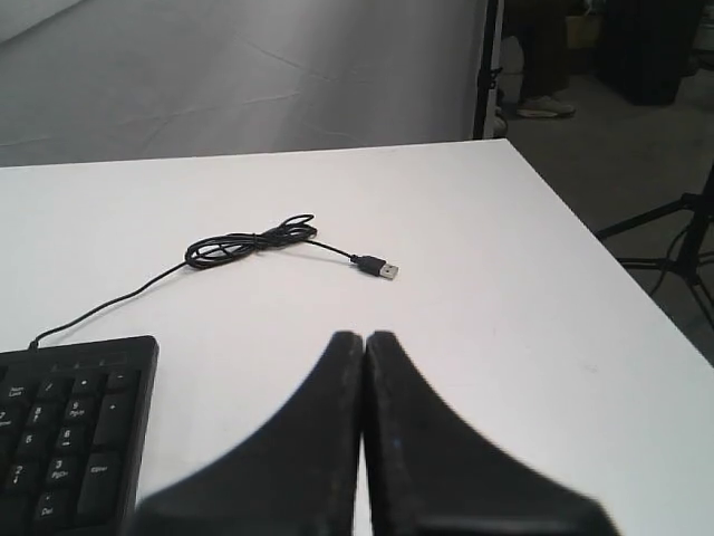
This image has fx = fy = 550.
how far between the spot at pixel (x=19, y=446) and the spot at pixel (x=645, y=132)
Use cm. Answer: 272.8 cm
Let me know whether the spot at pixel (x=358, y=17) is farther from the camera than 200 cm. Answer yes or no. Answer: No
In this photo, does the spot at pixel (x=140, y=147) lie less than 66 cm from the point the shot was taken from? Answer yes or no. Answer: No
